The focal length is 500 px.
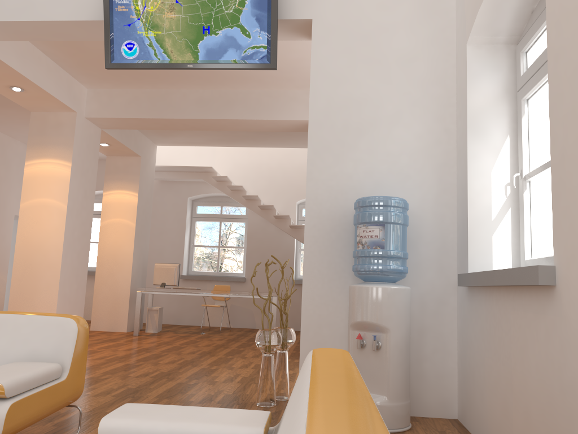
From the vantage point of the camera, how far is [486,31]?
3437mm

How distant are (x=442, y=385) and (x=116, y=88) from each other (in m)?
5.47

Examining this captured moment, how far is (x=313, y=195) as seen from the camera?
12.5ft

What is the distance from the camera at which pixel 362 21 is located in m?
3.97

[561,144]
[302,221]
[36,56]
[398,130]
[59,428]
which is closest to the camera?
[561,144]

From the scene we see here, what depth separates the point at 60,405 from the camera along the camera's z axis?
2536mm

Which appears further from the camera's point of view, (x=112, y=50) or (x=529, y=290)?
(x=112, y=50)

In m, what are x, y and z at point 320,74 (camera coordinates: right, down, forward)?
(0.25, -1.12, 3.94)

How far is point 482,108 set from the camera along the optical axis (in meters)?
3.48

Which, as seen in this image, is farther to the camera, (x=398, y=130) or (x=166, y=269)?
(x=166, y=269)

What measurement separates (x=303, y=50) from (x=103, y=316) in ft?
18.4

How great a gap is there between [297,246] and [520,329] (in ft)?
26.9

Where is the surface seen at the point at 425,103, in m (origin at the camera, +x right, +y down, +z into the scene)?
(1.04, -0.87, 3.83)

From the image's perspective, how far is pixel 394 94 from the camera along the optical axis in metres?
3.86

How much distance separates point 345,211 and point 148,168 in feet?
20.0

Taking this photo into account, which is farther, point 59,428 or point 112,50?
point 112,50

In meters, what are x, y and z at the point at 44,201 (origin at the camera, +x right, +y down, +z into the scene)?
(-3.11, -0.20, 6.37)

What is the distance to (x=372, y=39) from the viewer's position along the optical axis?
12.9ft

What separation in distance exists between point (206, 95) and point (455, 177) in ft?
12.8

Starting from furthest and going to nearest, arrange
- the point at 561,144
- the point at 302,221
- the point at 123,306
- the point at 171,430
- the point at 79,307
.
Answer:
the point at 302,221 → the point at 123,306 → the point at 79,307 → the point at 561,144 → the point at 171,430

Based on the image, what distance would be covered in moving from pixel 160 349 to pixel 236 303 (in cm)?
376

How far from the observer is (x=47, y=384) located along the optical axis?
94.9 inches

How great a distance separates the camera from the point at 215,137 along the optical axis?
8.77m
